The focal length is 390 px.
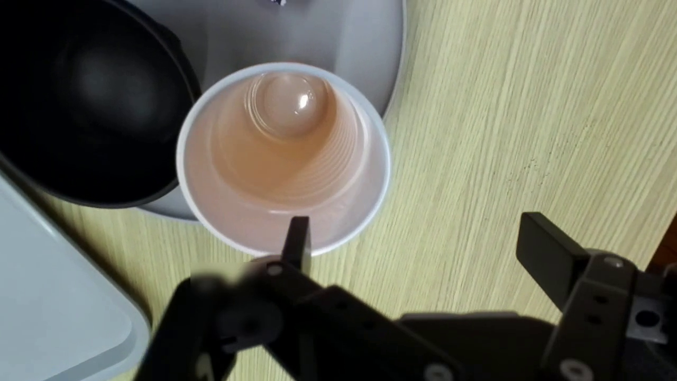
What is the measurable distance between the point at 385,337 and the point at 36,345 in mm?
411

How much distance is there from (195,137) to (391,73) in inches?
5.74

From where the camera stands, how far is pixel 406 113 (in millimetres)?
281

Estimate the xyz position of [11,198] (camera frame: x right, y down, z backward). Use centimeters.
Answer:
(-24.0, 0.6, -28.2)

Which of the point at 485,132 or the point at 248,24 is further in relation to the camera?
the point at 485,132

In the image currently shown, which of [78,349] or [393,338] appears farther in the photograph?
[78,349]

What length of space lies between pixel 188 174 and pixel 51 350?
315 mm

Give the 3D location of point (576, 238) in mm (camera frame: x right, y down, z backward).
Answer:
(203, 41, -335)

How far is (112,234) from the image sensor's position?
0.311 m

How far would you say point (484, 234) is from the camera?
0.328m

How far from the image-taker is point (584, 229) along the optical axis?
33.2cm

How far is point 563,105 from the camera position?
0.931 feet

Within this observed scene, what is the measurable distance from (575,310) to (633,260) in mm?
335

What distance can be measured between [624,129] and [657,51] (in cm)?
5.6

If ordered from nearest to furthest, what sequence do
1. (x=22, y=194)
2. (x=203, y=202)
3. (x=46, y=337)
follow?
1. (x=203, y=202)
2. (x=22, y=194)
3. (x=46, y=337)

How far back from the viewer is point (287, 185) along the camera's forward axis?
239 mm

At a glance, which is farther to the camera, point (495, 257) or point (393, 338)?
point (495, 257)

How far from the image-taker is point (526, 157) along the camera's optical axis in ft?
0.984

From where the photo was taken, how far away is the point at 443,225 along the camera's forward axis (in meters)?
0.323

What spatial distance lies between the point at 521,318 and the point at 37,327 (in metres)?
0.412

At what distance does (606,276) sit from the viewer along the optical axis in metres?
0.112

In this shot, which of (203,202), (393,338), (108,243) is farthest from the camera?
(108,243)

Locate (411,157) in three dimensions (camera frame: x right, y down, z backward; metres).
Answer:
(0.053, -0.025, -0.295)
